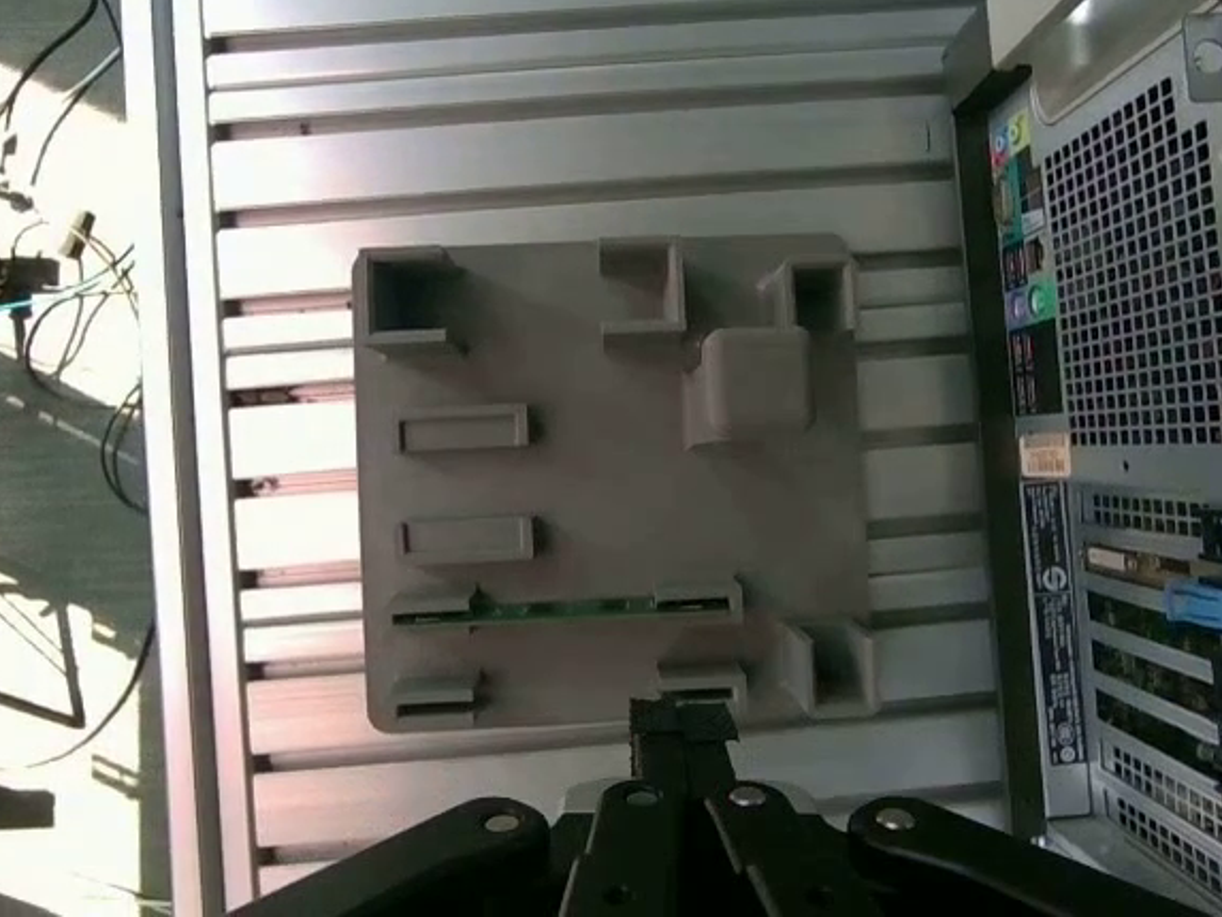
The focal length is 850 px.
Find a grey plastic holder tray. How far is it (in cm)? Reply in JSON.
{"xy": [613, 510], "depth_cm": 36.2}
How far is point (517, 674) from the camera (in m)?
0.359
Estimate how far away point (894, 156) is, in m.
0.378
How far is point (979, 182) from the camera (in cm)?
35.9
